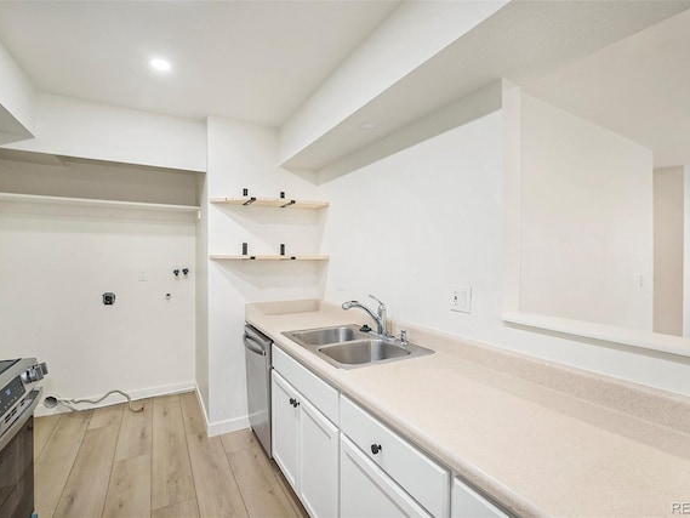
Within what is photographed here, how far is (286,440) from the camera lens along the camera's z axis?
1.96m

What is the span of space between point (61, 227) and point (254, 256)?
174 cm

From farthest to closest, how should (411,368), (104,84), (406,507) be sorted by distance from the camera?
(104,84)
(411,368)
(406,507)

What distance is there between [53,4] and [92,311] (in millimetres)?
2389

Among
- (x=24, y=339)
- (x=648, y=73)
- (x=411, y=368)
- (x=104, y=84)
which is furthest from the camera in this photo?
(x=24, y=339)

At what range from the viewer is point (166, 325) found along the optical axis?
3395mm

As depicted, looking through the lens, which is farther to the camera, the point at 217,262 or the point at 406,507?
the point at 217,262

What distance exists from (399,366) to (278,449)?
1118 mm

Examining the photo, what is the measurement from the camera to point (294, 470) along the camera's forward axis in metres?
1.87

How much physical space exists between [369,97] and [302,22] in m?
0.45

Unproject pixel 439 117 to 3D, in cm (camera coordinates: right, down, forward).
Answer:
(49, -73, 176)

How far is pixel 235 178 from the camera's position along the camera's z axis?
9.22 feet

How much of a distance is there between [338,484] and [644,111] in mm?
2870

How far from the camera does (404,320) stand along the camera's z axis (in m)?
2.02

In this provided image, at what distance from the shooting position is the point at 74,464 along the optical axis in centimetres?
234

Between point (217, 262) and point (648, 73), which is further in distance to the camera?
point (217, 262)

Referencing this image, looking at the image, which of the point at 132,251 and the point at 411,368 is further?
the point at 132,251

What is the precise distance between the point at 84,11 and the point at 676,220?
5.17m

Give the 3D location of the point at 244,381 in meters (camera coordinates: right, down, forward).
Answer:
(-0.81, 0.99, 2.84)

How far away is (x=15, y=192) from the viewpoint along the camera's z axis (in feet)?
9.50

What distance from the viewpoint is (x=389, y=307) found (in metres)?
2.16

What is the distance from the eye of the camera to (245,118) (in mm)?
2760

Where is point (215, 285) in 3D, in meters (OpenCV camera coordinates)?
(-1.00, 0.21, 2.73)
